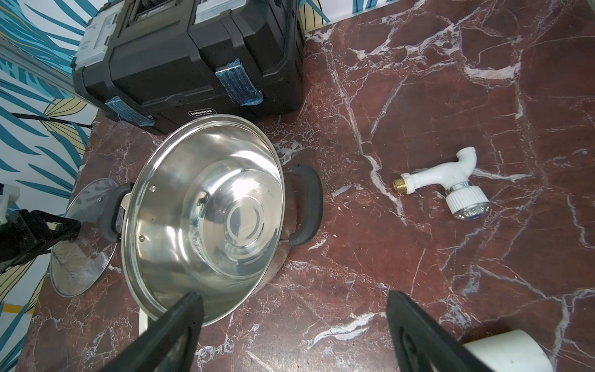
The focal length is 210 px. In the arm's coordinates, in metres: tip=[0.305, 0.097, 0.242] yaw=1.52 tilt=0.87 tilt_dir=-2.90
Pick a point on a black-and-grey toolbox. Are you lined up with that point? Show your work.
Black-and-grey toolbox: at (192, 58)
Going straight down, the gripper lands at: (345, 279)
Gap right in the picture ≈ -0.169 m
Gap up in the picture ≈ 0.265 m
Picture right, in the arm's axes = (cos(yaw), sin(yaw)) = (cos(1.52), sin(1.52)) = (0.051, 0.999)
Picture up, in the arm's axes = (-sin(yaw), cos(yaw)) = (-0.999, 0.051)
Move = gap right × picture right + gap up × picture up = -0.169 × (0.051, 0.999) + 0.265 × (-0.999, 0.051) = (-0.273, -0.155) m
Target = tip + move = (0.305, 0.097) + (-0.273, -0.155) = (0.032, -0.058) m
Length of the move = √((-0.273)² + (-0.155)²) = 0.314 m
Lined up (within 0.02 m)? 0.314 ≥ 0.02, so no
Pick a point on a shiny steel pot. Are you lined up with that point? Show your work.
Shiny steel pot: at (205, 218)
Going straight down, the gripper lands at: (345, 279)
Gap right in the picture ≈ -0.259 m
Gap up in the picture ≈ 0.096 m
Picture right, in the arm's axes = (cos(yaw), sin(yaw)) = (cos(1.52), sin(1.52)) = (0.051, 0.999)
Picture up, in the arm's axes = (-sin(yaw), cos(yaw)) = (-0.999, 0.051)
Move = gap right × picture right + gap up × picture up = -0.259 × (0.051, 0.999) + 0.096 × (-0.999, 0.051) = (-0.109, -0.254) m
Target = tip + move = (0.305, 0.097) + (-0.109, -0.254) = (0.196, -0.157) m
Length of the move = √((-0.109)² + (-0.254)²) = 0.276 m
Lined up (within 0.02 m)? 0.276 ≥ 0.02, so no
